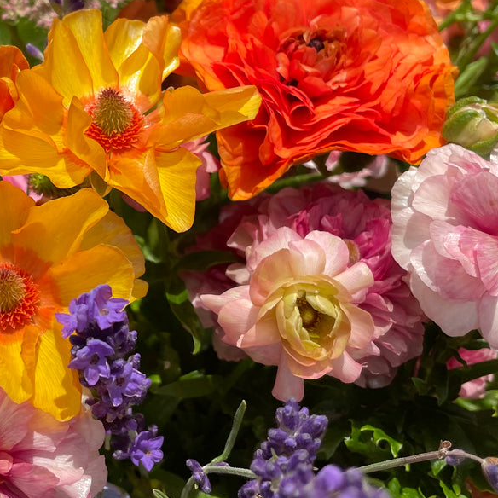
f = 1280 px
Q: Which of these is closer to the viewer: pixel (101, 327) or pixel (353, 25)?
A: pixel (101, 327)
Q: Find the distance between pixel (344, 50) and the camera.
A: approximately 34.1 cm
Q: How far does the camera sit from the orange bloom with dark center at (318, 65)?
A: approximately 33.7 cm
